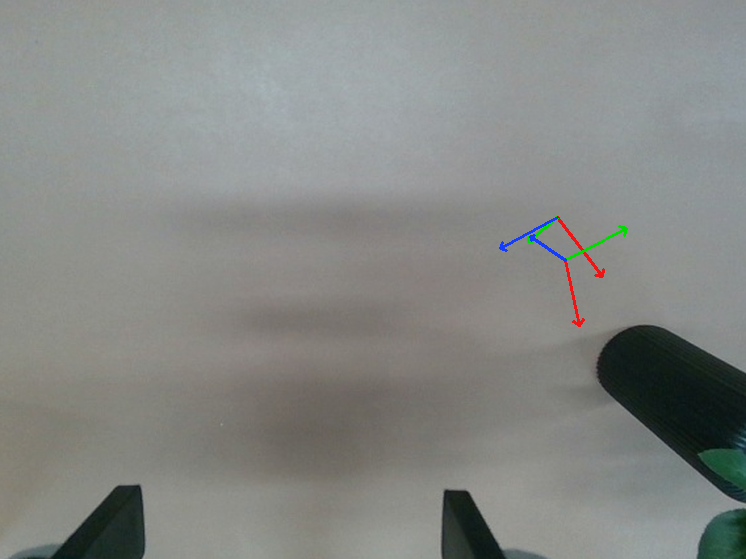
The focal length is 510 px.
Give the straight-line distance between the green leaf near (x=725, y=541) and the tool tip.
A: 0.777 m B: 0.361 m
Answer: B
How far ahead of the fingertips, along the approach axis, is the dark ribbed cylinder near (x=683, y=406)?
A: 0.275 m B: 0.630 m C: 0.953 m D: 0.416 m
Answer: A
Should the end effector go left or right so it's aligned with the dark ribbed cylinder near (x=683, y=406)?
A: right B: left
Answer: A
